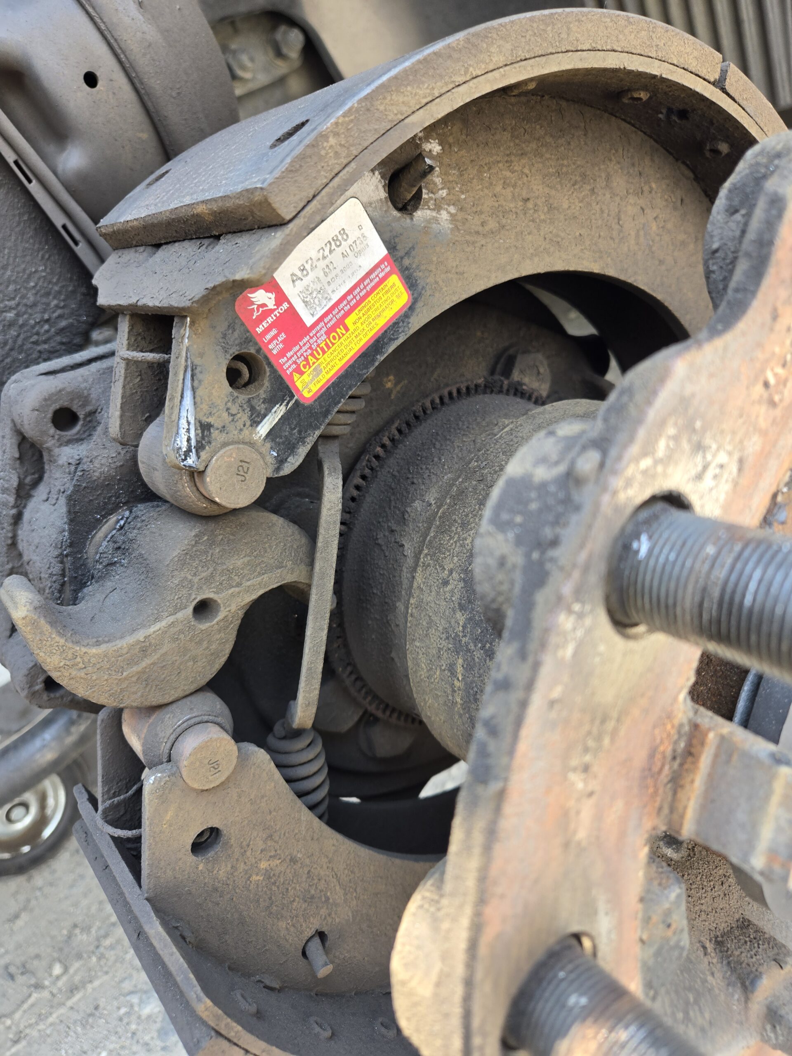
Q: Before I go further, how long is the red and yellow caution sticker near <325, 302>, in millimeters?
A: 51 mm
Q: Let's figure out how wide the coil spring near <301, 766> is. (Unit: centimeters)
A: 1.6 cm
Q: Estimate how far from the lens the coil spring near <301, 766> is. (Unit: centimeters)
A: 44.5 cm
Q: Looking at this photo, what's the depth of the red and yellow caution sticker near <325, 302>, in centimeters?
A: 38.4 cm
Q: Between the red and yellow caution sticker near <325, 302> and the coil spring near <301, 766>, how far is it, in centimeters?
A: 15.9 cm
